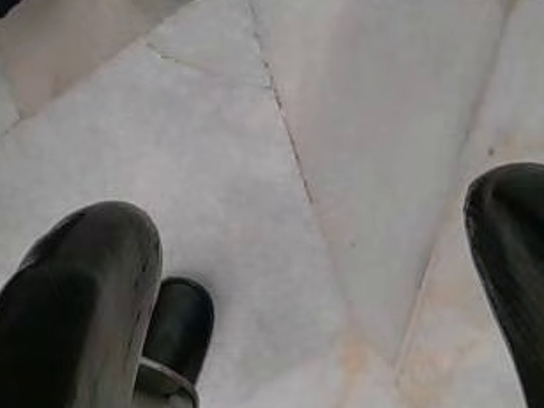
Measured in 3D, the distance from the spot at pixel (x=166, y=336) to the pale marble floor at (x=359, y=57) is 0.294 m.
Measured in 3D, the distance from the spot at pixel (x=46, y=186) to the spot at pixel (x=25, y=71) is 0.105 m.
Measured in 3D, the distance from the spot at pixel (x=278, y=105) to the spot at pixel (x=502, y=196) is 0.544 m.
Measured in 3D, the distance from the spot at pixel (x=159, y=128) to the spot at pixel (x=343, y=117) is 0.164 m.
